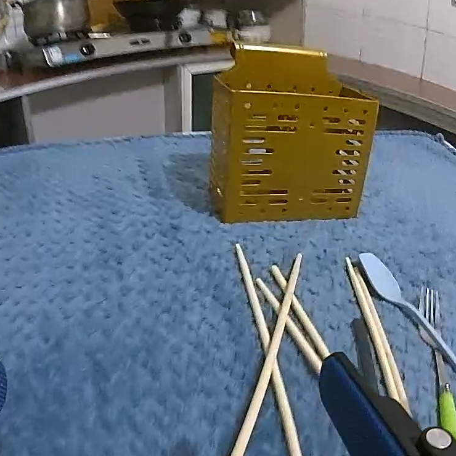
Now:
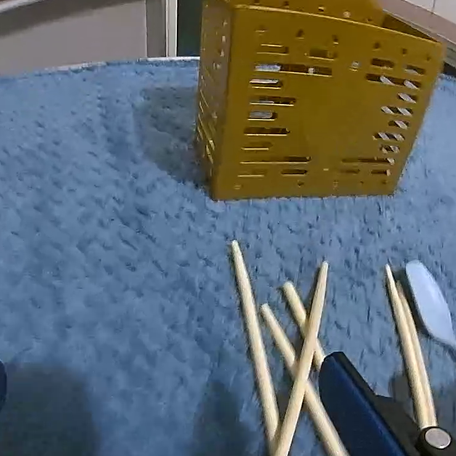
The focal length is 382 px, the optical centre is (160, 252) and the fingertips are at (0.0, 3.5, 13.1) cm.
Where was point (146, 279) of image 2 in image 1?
[179, 264]
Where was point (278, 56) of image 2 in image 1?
[261, 121]
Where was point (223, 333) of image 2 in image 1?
[231, 292]
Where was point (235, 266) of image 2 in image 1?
[238, 257]
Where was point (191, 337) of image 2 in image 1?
[210, 296]
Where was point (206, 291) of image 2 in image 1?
[219, 271]
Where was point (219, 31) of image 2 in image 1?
[222, 108]
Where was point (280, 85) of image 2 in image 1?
[262, 141]
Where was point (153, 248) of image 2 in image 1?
[182, 247]
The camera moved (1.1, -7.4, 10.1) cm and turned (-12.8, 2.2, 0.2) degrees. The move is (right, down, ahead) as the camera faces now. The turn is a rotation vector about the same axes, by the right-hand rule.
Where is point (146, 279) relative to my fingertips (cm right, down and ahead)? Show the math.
Same point in image 1: (179, 264)
Lens distortion: small
With the camera's turn undone = (179, 264) rotated by (12.8, -2.2, -0.2) degrees = (164, 178)
Shift in y = 178 - 279 = -101 px
Pixels from centre = 178 - 252 = -74 px
Depth = (focal length * move down - pixels from centre * move ahead) / shift = (382 * (-7.4) - (-74) * 10.1) / (-101) = (-2826.8 - (-747.4)) / (-101) = -2079.4 / (-101) = 20.6 cm
Right of the camera = (x - centre x) * depth / focal length = (146 - 160) * 20.6 / 382 = -0.8 cm
Down from the camera = (y - centre y) * depth / focal length = (279 - 252) * 20.6 / 382 = 1.5 cm
Offset = (right, down, depth) - fingertips = (-0.8, 1.5, 20.6) - (0.0, 3.5, 13.1) = (-0.8, -2.0, 7.5) cm
Between the fingers? no
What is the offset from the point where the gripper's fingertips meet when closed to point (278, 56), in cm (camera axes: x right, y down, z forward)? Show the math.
Same point in image 1: (261, 121)
Lens distortion: too large to triangulate
Estimated depth ~ 17.6 cm
Right of the camera ~ 6.3 cm
Down from the camera ~ -10.4 cm
Offset = (right, down, depth) - fingertips = (6.3, -10.4, 17.6) - (0.0, 3.5, 13.1) = (6.3, -13.9, 4.5) cm
Between the fingers? no
